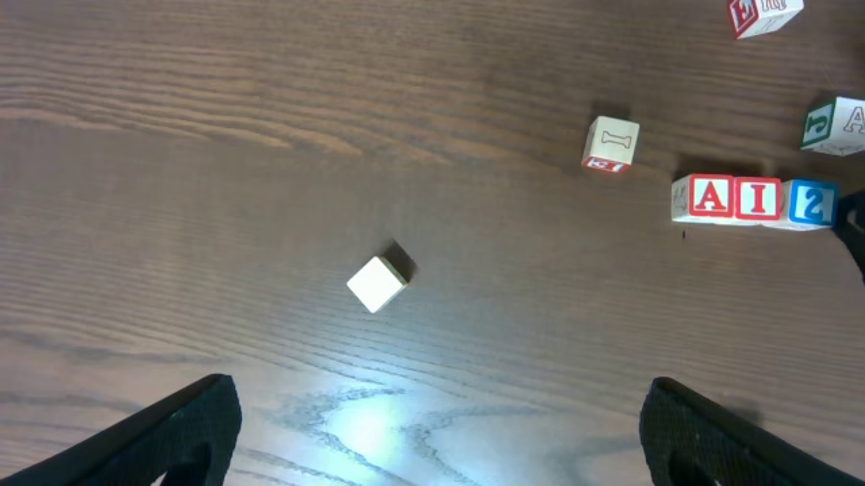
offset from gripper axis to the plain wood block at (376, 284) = left 43 mm / down 95 mm
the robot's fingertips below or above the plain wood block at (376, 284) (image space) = below
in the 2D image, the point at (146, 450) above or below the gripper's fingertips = below
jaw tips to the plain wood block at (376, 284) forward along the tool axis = 203 mm
